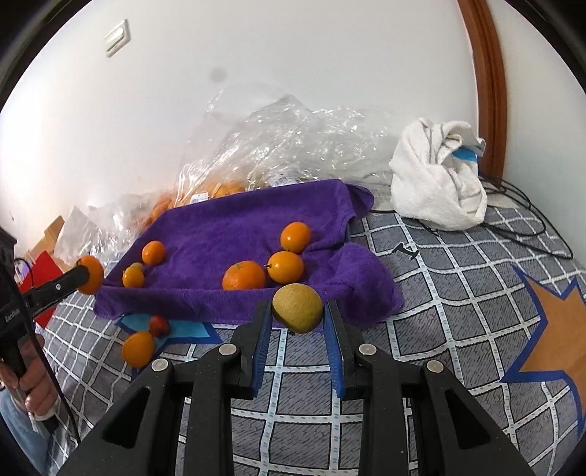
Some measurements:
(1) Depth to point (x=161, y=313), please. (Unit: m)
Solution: About 0.206 meters.
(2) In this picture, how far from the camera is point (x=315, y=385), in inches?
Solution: About 5.3 inches.
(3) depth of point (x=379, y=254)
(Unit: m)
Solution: About 0.226 meters.
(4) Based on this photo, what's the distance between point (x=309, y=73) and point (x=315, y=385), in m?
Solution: About 0.467 meters.
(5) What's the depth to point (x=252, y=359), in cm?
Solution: About 7.4 centimeters.
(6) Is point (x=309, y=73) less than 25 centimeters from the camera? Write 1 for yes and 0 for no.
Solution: 0
